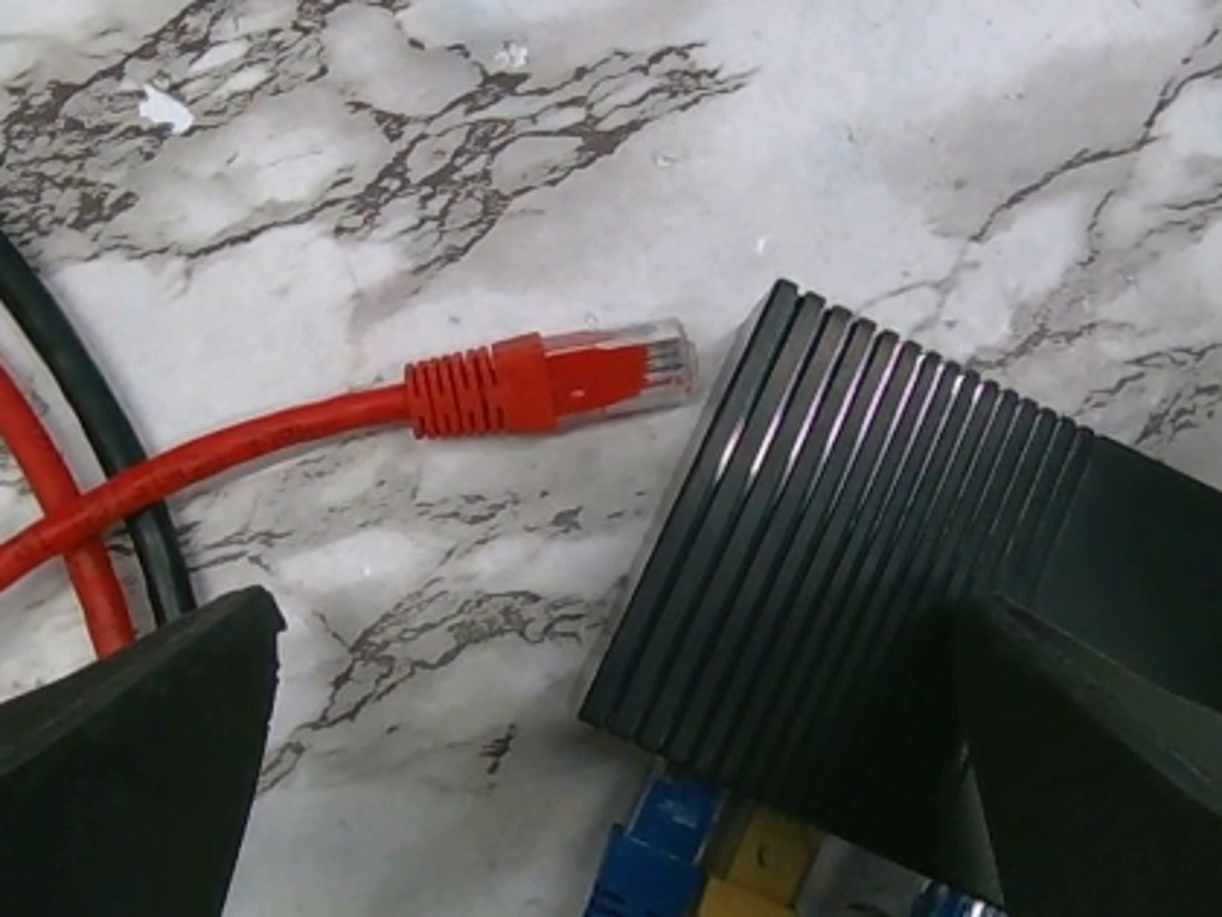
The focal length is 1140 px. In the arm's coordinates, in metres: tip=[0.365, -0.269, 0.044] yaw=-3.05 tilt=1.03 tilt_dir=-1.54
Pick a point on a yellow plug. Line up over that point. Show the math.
Yellow plug: at (757, 871)
Spot straight below the gripper: (615, 621)
Error right in the picture ≈ 0.020 m
Error up in the picture ≈ -0.034 m
Picture right, in the arm's axes = (cos(yaw), sin(yaw)) = (cos(-3.05), sin(-3.05)) = (-0.996, -0.091)
Picture up, in the arm's axes = (-sin(yaw), cos(yaw)) = (0.091, -0.996)
Move = error right · picture right + error up · picture up = 0.020 · (-0.996, -0.091) + (-0.034) · (0.091, -0.996) = (-0.023, 0.032) m
Target = tip + move = (0.365, -0.269) + (-0.023, 0.032) = (0.342, -0.237) m
Distance to move = √((-0.023)² + 0.032²) = 0.039 m
Lined up to begin with (within 0.02 m)? 0.039 ≥ 0.02, so no
